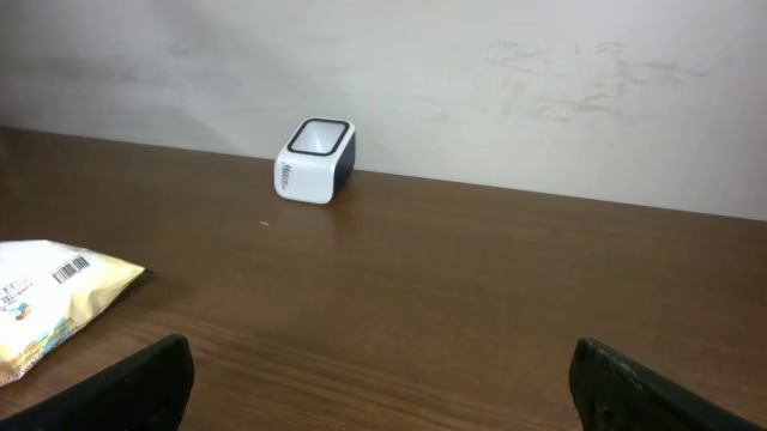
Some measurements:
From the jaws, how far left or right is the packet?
Left by 0.26 m.
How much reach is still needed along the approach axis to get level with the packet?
Approx. 0.19 m.
